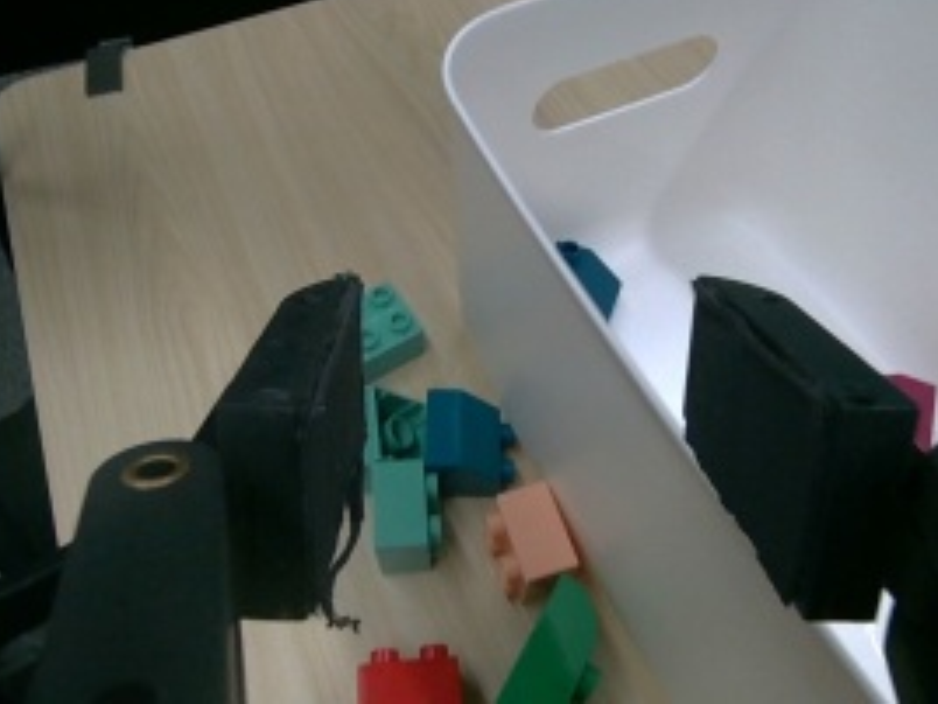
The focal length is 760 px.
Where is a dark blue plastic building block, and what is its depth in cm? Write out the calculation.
Pixel: (470, 436)
Opposite edges: (470, 394), (470, 495)
Apparent span = 495 − 394 = 101 px
Physical span ≈ 3.9 cm
Depth = focal length × physical span ÷ apparent span = 760 × 3.9 ÷ 101 = 29.3 cm
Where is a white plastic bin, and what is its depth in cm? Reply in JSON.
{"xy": [901, 166], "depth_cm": 29.4}
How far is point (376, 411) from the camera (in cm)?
29.3
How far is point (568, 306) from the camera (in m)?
0.184
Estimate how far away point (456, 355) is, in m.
0.340
